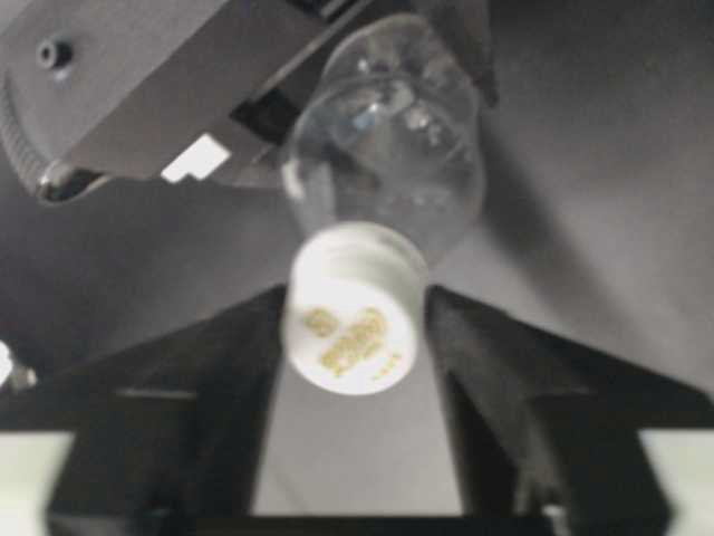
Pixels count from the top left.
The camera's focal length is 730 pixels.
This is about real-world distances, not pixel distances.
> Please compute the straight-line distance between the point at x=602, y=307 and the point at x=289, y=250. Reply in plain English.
Measured point to point, the point at x=602, y=307 and the point at x=289, y=250 are 164 mm apart.
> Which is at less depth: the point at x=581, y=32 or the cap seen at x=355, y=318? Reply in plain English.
Between the point at x=581, y=32 and the cap seen at x=355, y=318, the one closer to the camera is the cap seen at x=355, y=318.
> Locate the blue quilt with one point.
I can't answer that: there isn't a blue quilt in the photo.
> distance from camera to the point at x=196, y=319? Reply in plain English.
The z-distance from the camera to the point at x=196, y=319 is 411 mm.
